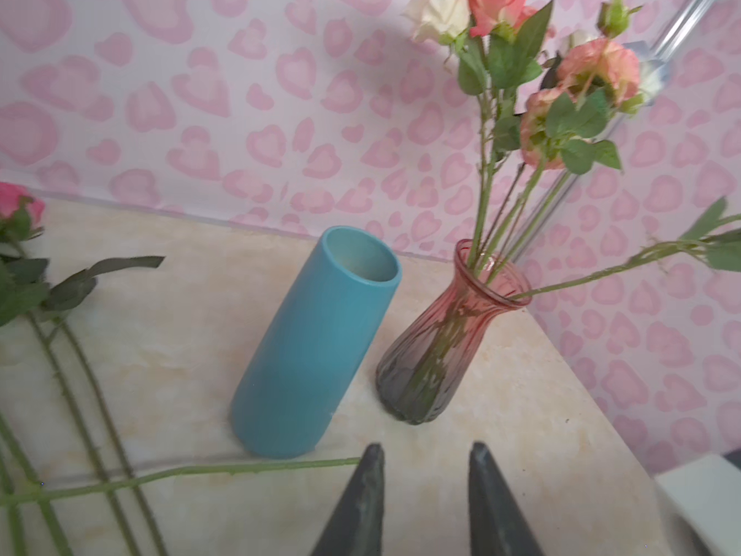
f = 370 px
To crop the blue vase at column 307, row 359 out of this picture while leaving the pink vase at column 428, row 356 in, which edge, left or right, should the crop come from?
Left

If the camera image were mistakenly flipped horizontally, would the blue vase at column 307, row 359 appear to the right or left of the gripper?
Right

